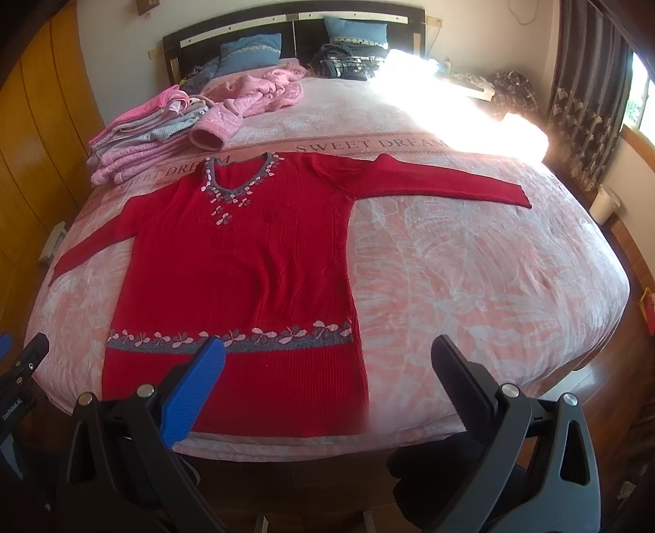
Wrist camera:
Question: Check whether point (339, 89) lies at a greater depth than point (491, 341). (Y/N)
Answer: Y

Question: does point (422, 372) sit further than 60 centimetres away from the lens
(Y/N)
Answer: N

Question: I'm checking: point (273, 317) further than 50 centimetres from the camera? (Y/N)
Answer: N

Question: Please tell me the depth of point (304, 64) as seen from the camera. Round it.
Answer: Roughly 121 centimetres.

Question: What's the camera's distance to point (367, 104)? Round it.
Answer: 78 centimetres from the camera.

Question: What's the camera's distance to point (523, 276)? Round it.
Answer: Its depth is about 33 centimetres.

